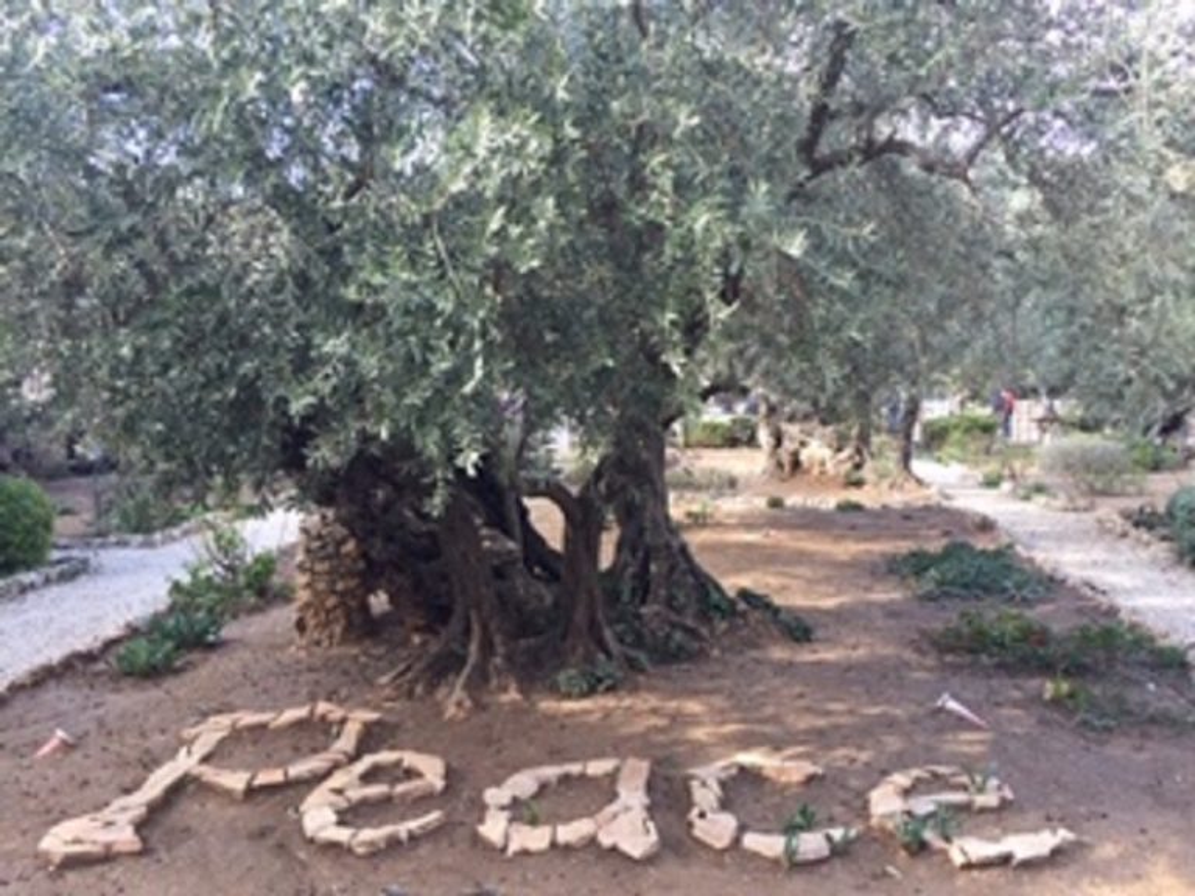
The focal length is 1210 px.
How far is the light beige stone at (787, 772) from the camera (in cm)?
497.3
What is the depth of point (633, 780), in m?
4.801
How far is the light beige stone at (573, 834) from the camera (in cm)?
437.1
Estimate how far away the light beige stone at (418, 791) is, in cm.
480.1
